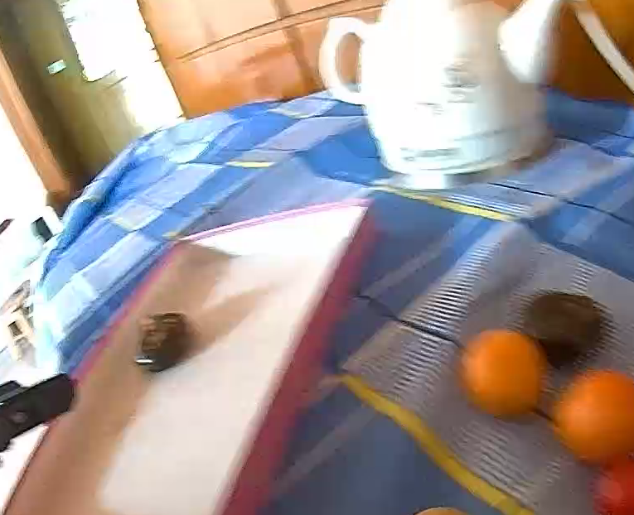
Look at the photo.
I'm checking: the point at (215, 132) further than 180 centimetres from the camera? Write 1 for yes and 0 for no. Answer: 0
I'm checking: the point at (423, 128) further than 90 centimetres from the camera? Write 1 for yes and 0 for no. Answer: 0
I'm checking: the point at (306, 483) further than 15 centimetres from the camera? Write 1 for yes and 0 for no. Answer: 1
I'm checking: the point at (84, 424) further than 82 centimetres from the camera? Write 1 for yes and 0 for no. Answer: 0
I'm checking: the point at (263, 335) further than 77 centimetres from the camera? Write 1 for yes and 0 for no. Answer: 0
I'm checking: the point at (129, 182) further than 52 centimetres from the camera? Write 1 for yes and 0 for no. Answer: 1
